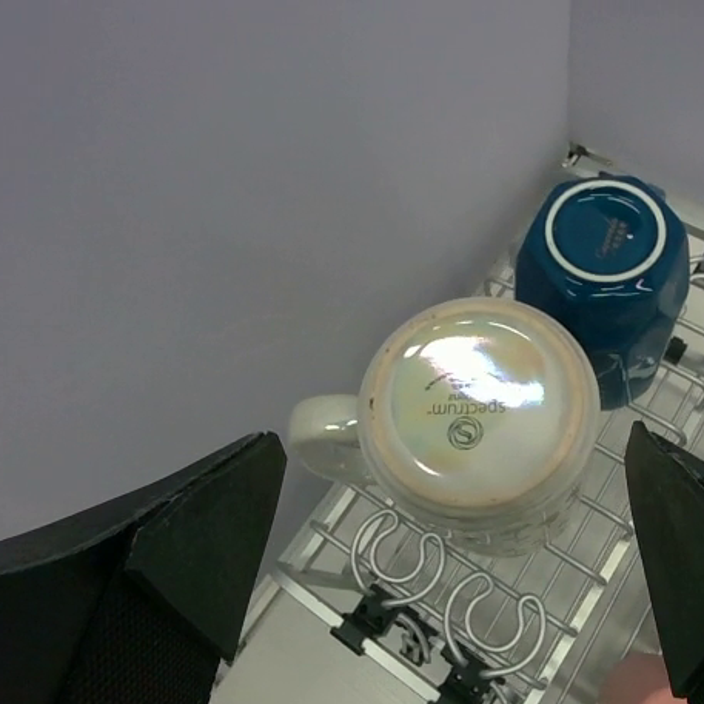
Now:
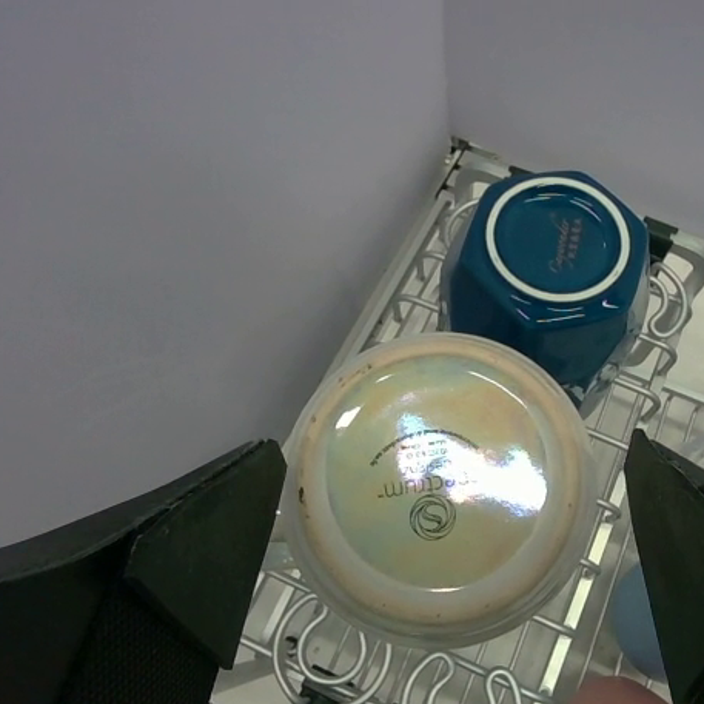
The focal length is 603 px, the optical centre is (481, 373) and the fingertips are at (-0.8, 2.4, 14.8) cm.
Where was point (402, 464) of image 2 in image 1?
[448, 391]
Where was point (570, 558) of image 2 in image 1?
[565, 481]
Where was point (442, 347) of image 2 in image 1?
[490, 307]
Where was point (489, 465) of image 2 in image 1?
[513, 401]
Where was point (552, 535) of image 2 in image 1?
[552, 456]
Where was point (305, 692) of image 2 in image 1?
[373, 587]
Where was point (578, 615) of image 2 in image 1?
[612, 571]
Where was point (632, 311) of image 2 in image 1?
[664, 297]
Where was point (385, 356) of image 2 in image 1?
[447, 310]
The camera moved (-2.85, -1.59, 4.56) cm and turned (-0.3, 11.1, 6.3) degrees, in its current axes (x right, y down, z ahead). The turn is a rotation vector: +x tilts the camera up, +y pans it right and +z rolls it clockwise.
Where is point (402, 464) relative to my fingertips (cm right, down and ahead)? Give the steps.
In image 1: (448, 391)
Lens distortion: small
Corrected for the turn = (448, 391) rotated by (0.3, -11.1, -6.3) degrees = (330, 399)
Shift in x = 330 - 402 = -72 px
Pixels from centre = 330 - 481 = -151 px
Depth = (focal length × move right - pixels from centre × move ahead) / shift = (603 × (-2.85) - (-151) × 4.56) / (-72) = (-1718.55 - (-688.56)) / (-72) = -1029.99 / (-72) = 14.3 cm
Right of the camera = (x - centre x) × depth / focal length = (402 - 481) × 14.3 / 603 = -1.9 cm
Down from the camera = (y - centre y) × depth / focal length = (464 - 373) × 14.3 / 603 = 2.2 cm
Offset = (right, down, depth) - fingertips = (-1.9, 2.2, 14.3) - (-0.8, 2.4, 14.8) = (-1.1, -0.2, -0.5) cm
Between the fingers? yes
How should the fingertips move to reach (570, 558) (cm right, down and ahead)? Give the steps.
In image 1: (565, 481)
Lens distortion: small
Corrected for the turn = (565, 481) rotated by (0.3, -11.1, -6.3) degrees = (459, 473)
Shift in x = 459 - 570 = -111 px
Pixels from centre = 459 - 481 = -22 px
Depth = (focal length × move right - pixels from centre × move ahead) / shift = (603 × (-2.85) - (-22) × 4.56) / (-111) = (-1718.55 - (-100.32)) / (-111) = -1618.23 / (-111) = 14.6 cm
Right of the camera = (x - centre x) × depth / focal length = (570 - 481) × 14.6 / 603 = 2.2 cm
Down from the camera = (y - centre y) × depth / focal length = (558 - 373) × 14.6 / 603 = 4.5 cm
Offset = (right, down, depth) - fingertips = (2.2, 4.5, 14.6) - (-0.8, 2.4, 14.8) = (3.0, 2.1, -0.2) cm
Between the fingers? maybe
